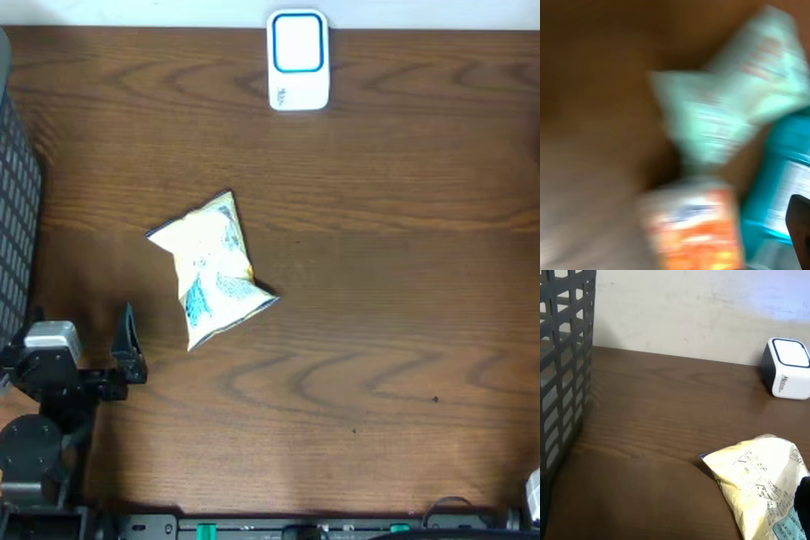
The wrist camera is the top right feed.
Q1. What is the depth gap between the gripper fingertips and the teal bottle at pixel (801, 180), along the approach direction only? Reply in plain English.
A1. 0.091m forward.

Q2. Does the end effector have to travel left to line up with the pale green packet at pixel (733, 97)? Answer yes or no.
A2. no

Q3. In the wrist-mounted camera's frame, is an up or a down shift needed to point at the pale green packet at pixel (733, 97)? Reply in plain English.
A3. That's a move up.

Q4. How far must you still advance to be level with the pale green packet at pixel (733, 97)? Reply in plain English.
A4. About 0.098m.

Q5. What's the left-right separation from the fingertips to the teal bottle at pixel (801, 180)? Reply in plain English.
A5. 0.116m right.

